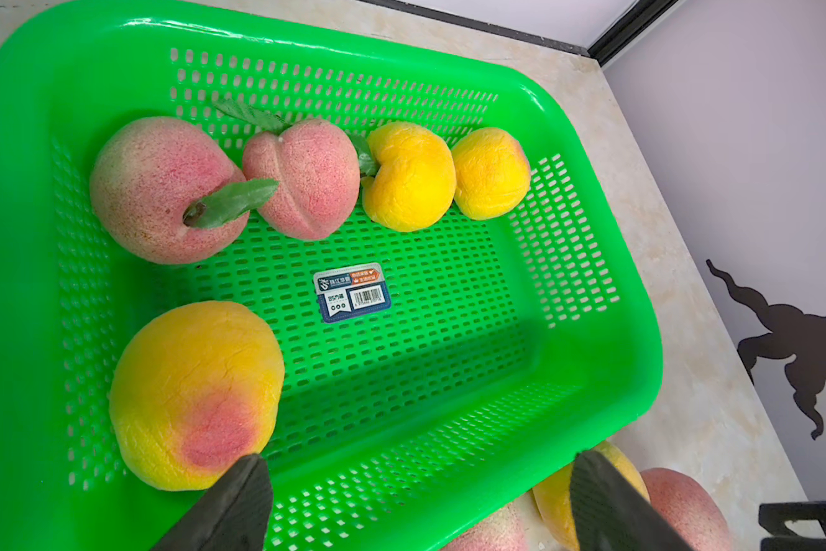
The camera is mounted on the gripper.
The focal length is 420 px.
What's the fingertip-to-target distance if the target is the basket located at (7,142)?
Around 181mm

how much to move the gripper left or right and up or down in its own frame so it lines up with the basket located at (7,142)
Left 149mm; up 50mm

